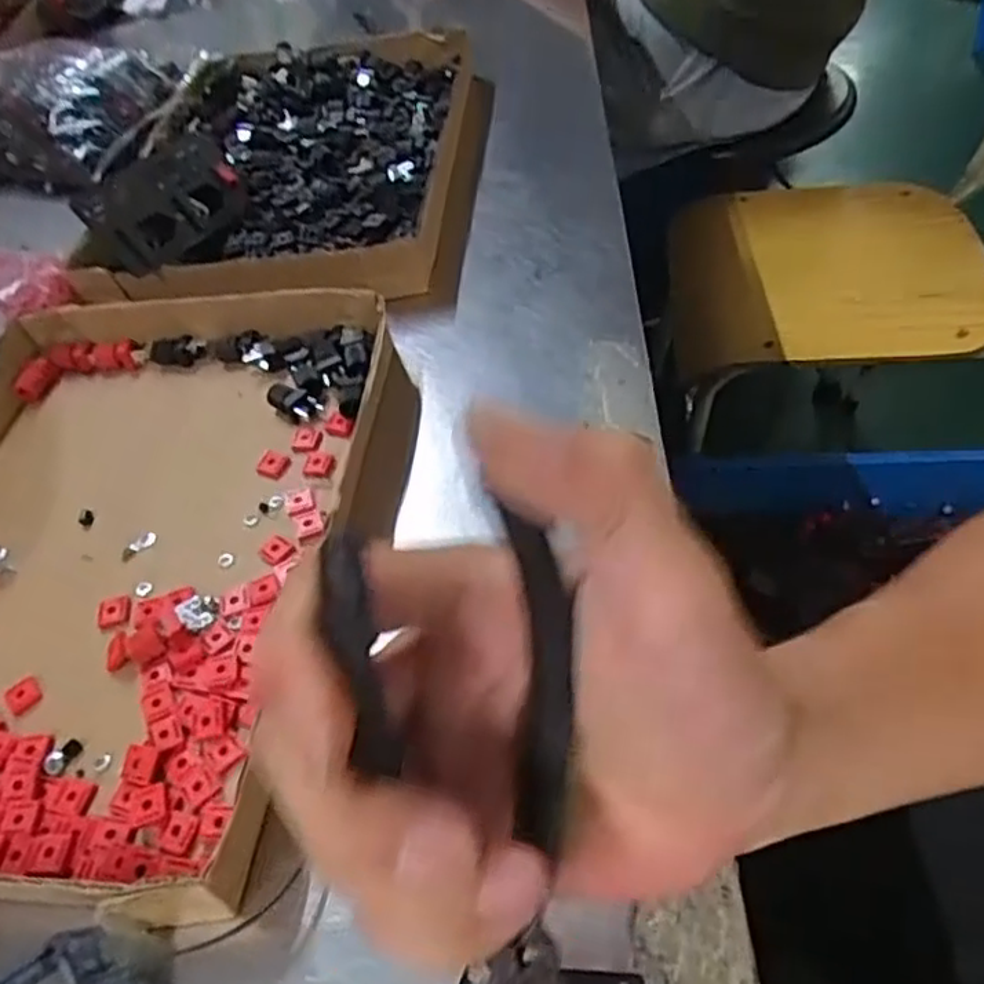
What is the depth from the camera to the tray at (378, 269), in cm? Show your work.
Edge pixels: (66, 271), (460, 282)
True span parallel to the image plane ≈ 27.7 cm
Span in the image = √((460 - 66)² + (282 - 271)²) = 394 px
Focal length ≈ 840 px
Distance from the camera = focal length · true span / span in the image = 840 · 27.7 / 394 = 59.1 cm
